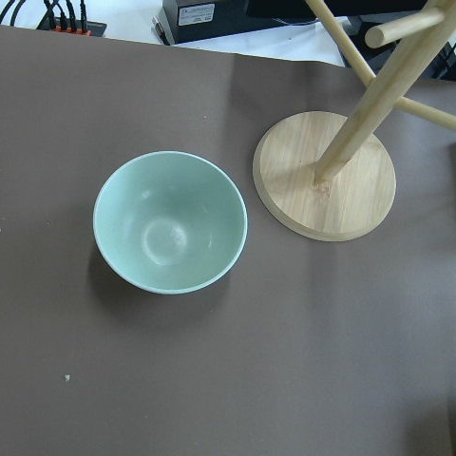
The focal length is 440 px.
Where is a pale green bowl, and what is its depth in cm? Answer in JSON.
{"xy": [170, 218], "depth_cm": 42.8}
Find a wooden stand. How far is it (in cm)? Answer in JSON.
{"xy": [325, 178], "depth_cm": 44.7}
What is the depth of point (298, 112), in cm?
49.9
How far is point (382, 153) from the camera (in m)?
0.470
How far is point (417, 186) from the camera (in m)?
0.469
